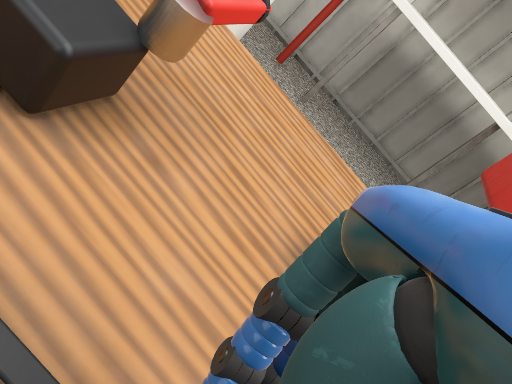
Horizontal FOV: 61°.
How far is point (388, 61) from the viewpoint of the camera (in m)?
3.26

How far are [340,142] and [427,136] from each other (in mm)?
788

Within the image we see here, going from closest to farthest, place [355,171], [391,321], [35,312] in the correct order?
[391,321], [35,312], [355,171]

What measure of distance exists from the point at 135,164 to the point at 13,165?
87 millimetres

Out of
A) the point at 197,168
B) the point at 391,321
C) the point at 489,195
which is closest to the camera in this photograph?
the point at 391,321

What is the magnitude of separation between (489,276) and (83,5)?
29.0 cm

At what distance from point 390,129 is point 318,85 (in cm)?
84.3

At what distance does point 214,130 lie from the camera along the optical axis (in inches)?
16.83

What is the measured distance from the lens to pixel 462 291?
2.77 inches

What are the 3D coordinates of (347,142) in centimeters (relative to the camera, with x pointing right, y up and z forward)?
(66.1, 35.8, 315.7)

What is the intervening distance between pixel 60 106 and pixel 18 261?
0.381ft

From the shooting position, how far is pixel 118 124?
0.33 m

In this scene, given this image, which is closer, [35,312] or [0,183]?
[35,312]

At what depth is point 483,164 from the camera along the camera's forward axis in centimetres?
327.4

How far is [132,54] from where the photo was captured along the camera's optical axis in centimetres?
30.2

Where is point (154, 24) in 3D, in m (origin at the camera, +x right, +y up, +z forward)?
(-0.068, 0.113, 0.294)

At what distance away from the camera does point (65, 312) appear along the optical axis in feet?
0.71

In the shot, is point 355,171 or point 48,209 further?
point 355,171

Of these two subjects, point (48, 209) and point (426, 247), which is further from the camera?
point (48, 209)

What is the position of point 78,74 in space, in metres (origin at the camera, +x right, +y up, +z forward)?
(-0.110, 0.073, 0.270)

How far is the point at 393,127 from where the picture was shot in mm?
3384

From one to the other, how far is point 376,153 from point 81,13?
3422 millimetres

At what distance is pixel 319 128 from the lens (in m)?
2.91
